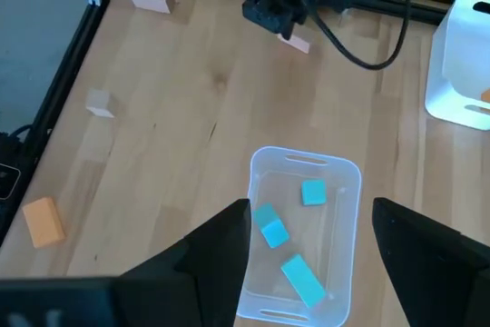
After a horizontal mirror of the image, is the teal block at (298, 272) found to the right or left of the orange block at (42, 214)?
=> left
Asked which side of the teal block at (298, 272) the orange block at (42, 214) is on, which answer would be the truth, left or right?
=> left
